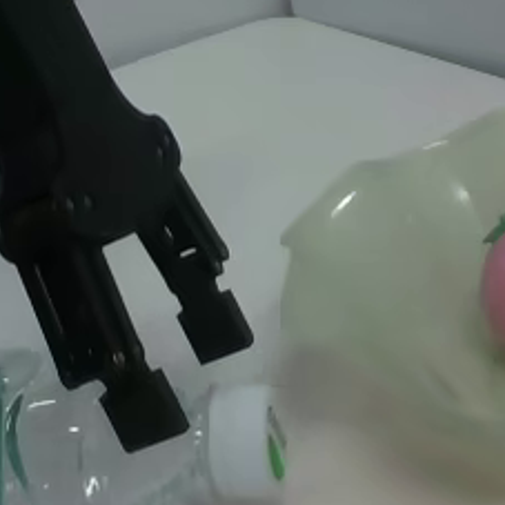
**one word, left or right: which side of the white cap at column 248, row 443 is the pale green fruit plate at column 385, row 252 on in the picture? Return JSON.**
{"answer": "right"}

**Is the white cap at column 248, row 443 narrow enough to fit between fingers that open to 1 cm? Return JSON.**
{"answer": false}

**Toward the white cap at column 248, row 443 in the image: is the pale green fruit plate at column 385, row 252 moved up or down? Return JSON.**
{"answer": "down"}

